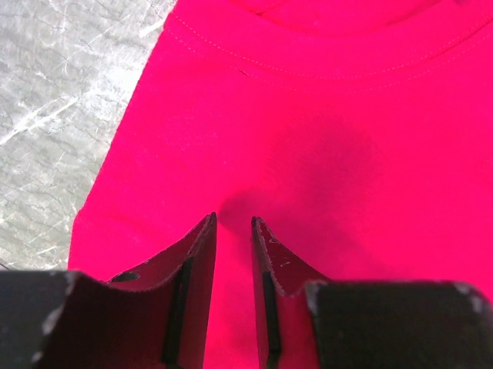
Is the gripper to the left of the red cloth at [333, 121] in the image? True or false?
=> True.
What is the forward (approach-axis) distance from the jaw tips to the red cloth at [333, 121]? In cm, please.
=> 3.1
